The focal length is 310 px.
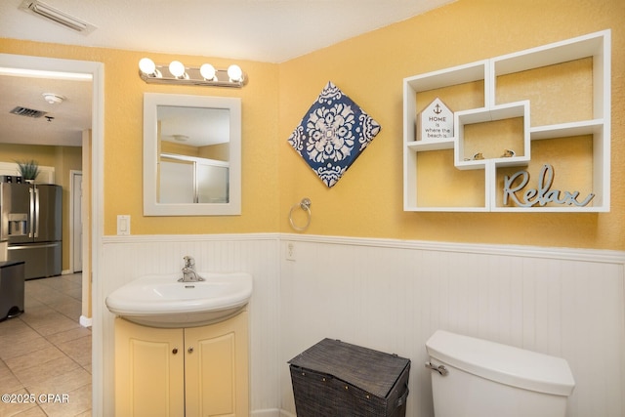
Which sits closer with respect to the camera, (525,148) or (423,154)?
(525,148)

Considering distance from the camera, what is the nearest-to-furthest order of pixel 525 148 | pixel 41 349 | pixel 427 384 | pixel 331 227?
pixel 525 148, pixel 427 384, pixel 331 227, pixel 41 349

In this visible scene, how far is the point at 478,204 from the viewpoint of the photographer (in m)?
1.33

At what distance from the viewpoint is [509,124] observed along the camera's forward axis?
127cm

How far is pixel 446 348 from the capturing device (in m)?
1.17

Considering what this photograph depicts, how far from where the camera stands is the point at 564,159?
116 centimetres

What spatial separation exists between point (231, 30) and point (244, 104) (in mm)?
405

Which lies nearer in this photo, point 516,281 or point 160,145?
point 516,281

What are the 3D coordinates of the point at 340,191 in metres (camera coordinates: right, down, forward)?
(0.16, -0.09, 1.71)

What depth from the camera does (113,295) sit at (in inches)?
55.5

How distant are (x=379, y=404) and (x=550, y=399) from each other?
0.53 metres

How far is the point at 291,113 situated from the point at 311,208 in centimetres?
60

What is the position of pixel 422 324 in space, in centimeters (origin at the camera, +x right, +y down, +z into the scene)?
(52, 55, 145)

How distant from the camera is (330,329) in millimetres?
1721

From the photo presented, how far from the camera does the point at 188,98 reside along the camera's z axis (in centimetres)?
180

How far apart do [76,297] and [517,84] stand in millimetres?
5395

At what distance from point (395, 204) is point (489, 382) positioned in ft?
2.64

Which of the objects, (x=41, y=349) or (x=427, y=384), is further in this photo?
(x=41, y=349)

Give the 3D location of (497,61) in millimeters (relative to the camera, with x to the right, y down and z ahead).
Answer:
(709, -565, 1179)

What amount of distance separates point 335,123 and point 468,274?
1.01 m

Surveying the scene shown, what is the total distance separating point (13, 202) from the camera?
15.9ft

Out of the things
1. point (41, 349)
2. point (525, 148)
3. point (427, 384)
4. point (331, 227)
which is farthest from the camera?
point (41, 349)

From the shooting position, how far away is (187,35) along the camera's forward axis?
1.63 metres
